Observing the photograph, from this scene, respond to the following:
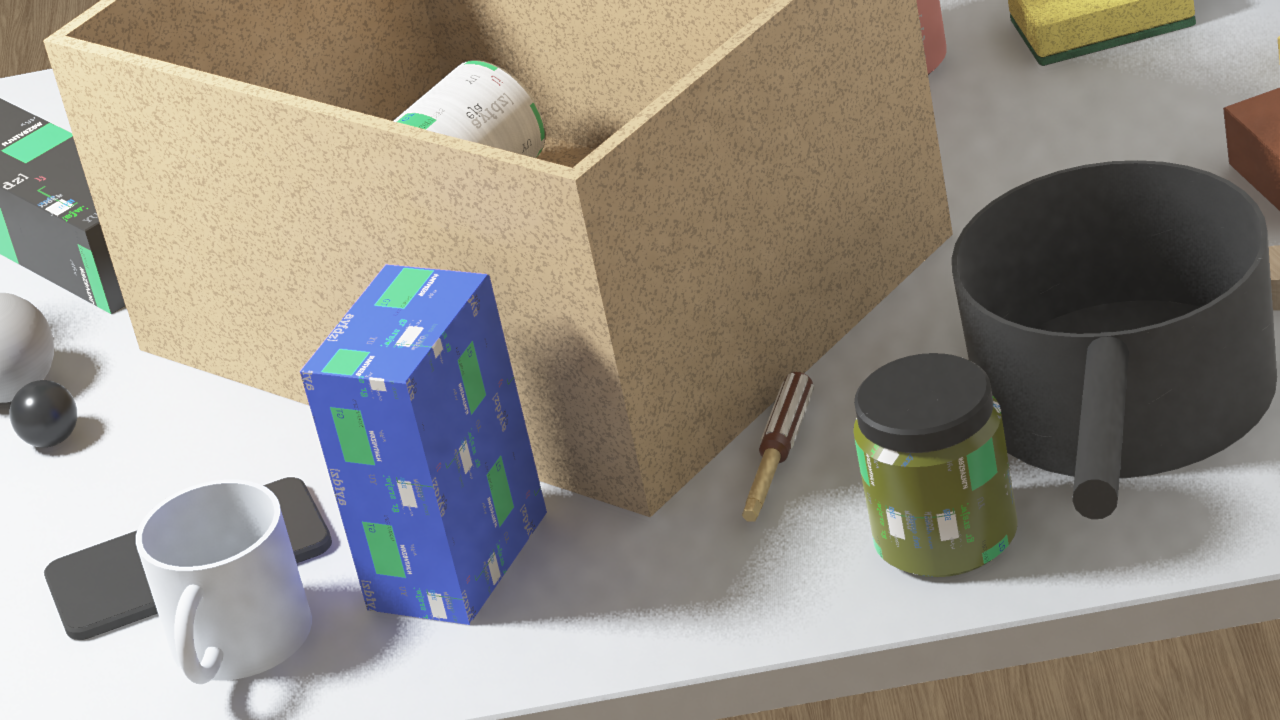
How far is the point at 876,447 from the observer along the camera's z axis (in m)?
1.894

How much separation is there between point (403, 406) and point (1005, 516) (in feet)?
1.046

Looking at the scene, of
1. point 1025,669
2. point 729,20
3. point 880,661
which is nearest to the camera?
point 880,661

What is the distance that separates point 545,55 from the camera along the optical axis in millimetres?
2322

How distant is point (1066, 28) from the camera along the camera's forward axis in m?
2.322

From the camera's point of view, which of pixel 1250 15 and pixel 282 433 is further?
pixel 1250 15

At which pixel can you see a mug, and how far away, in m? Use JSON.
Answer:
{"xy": [224, 580], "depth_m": 1.928}

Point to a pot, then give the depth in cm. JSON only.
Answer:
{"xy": [1116, 279], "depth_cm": 209.0}

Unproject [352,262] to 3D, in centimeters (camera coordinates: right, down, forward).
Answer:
(-16.1, -5.4, 205.7)

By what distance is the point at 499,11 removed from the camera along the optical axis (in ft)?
7.631

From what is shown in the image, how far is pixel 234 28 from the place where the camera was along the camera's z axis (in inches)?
88.02

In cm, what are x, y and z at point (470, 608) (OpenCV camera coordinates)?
(-9.0, 13.3, 196.4)

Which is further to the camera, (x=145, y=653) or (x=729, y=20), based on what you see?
(x=729, y=20)

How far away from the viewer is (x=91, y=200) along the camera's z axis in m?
2.283

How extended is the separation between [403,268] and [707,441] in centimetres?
20.3

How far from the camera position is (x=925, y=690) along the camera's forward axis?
323.3cm

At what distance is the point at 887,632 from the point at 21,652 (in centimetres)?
48.2

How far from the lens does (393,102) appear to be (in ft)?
7.765

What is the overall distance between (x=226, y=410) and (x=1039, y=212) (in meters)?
0.496
